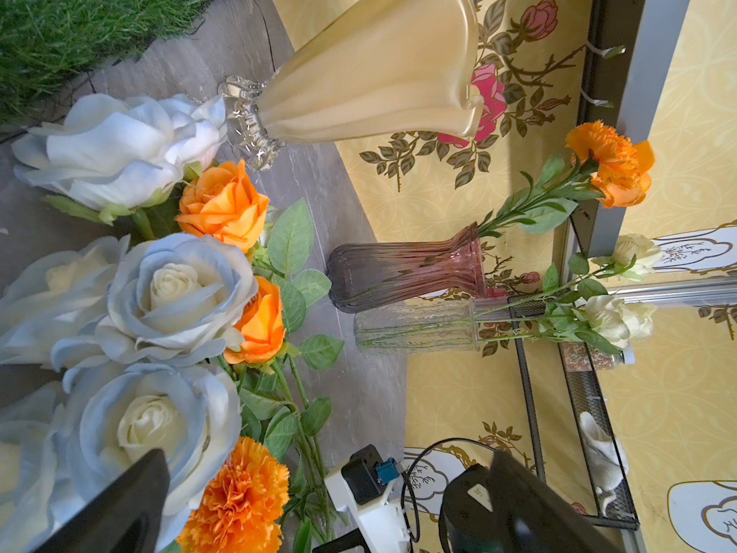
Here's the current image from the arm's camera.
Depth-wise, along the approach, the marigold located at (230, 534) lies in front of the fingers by 2.0 inches.
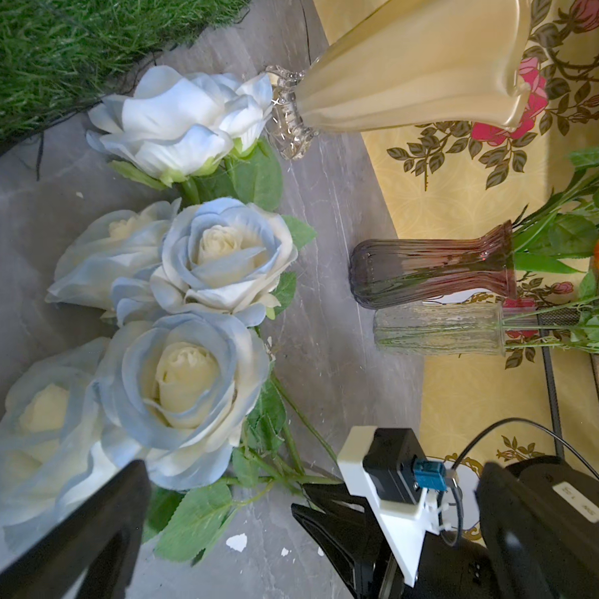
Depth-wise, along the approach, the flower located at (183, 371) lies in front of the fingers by 2.3 inches.
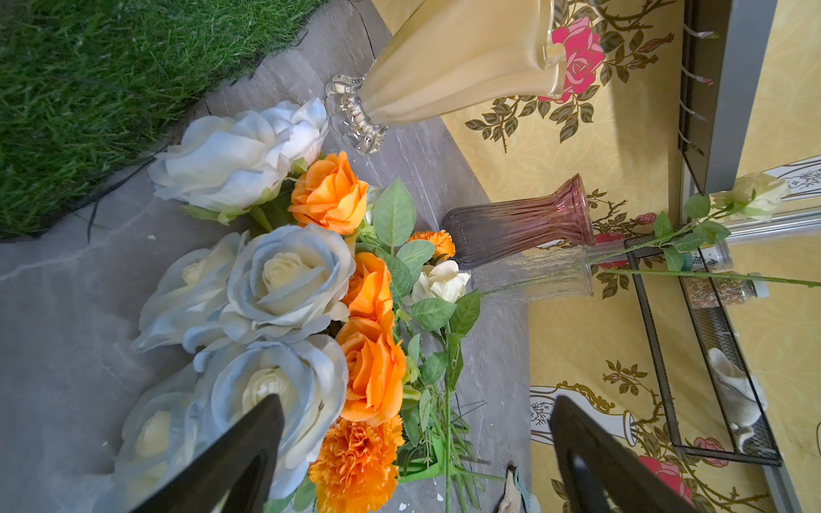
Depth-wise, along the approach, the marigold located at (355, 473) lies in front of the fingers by 2.0 inches.
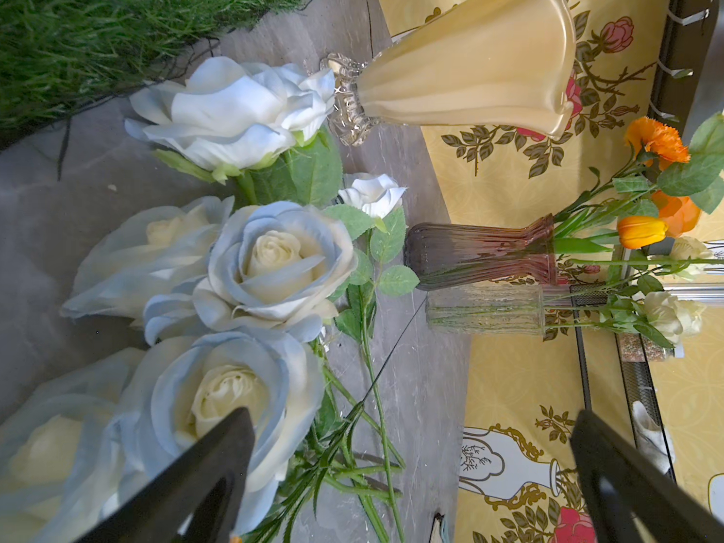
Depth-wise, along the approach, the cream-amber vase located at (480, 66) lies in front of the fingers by 9.5 inches.
